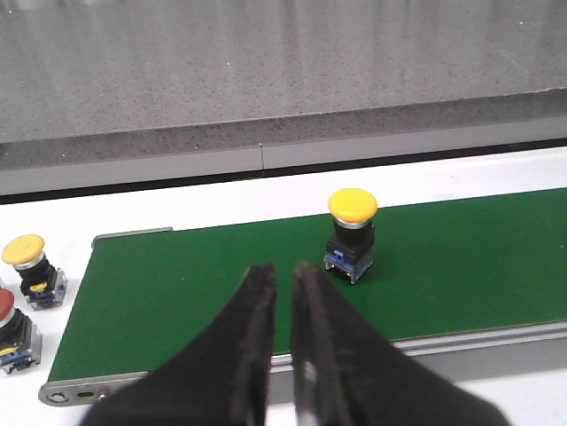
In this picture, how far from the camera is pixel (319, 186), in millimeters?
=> Estimated at 584 mm.
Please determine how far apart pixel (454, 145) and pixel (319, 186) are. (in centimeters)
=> Best guess: 20.2 cm.
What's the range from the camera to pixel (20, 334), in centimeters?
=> Depth: 38.3 cm.
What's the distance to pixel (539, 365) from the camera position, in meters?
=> Pixel (539, 365) sits about 0.372 m away.
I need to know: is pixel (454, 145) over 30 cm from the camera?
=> Yes.
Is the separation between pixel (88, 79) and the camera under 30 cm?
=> No.
